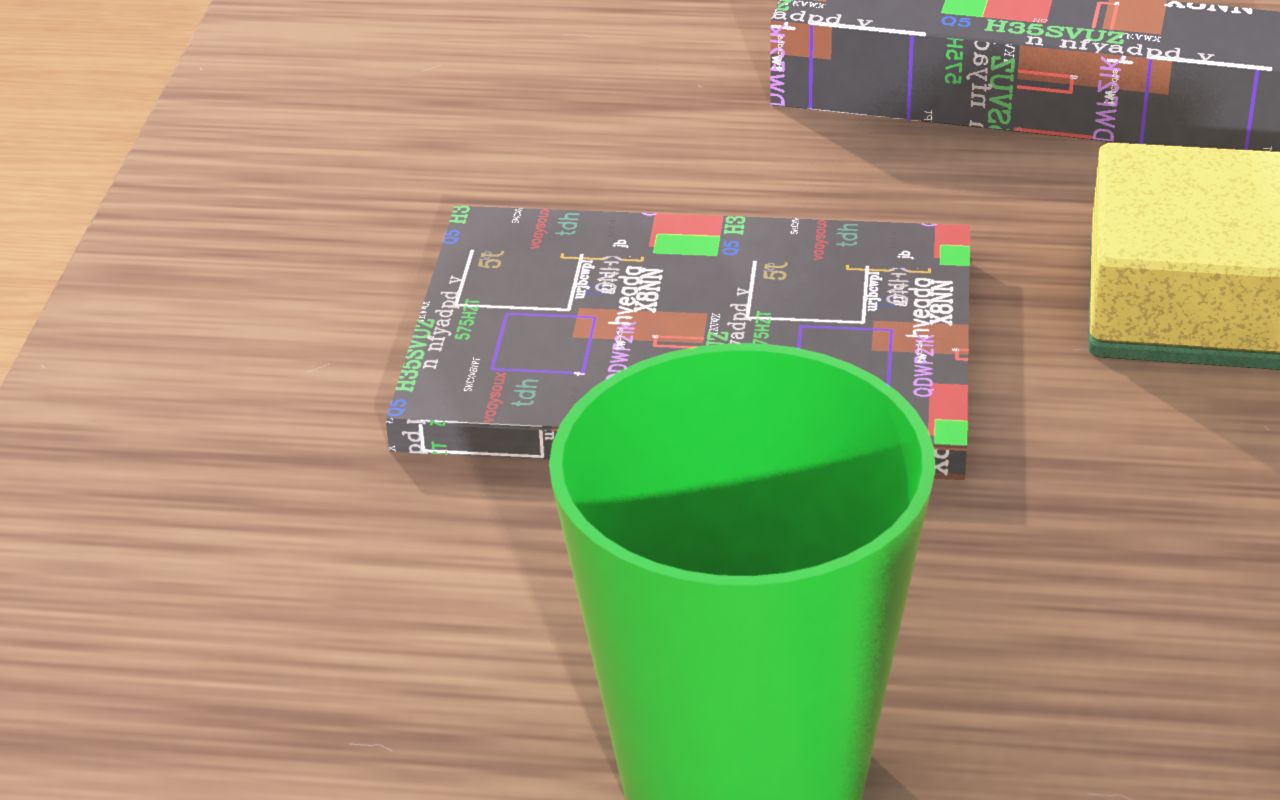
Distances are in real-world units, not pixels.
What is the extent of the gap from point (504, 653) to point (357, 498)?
8.5cm

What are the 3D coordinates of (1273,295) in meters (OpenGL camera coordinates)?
(0.199, 0.033, -0.760)

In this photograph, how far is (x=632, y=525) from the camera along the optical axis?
2.043 ft

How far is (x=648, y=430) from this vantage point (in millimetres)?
614

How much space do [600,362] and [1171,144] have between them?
9.84 inches

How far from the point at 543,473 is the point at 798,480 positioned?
140 millimetres

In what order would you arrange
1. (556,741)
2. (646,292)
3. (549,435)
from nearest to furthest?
(556,741)
(549,435)
(646,292)

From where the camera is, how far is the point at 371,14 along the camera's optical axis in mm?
986

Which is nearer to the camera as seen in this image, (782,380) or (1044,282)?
(782,380)

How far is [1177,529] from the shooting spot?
2.353ft

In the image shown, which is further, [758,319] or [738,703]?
[758,319]

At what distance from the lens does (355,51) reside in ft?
3.157

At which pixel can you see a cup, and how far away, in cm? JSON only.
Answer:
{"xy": [742, 505], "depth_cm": 63.4}

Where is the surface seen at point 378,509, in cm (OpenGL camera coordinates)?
(-8.0, -3.3, -73.6)

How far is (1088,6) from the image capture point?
896 mm

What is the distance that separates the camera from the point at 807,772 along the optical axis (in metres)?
0.594

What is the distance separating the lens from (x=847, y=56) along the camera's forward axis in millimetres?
898

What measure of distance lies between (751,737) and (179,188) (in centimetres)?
39.6
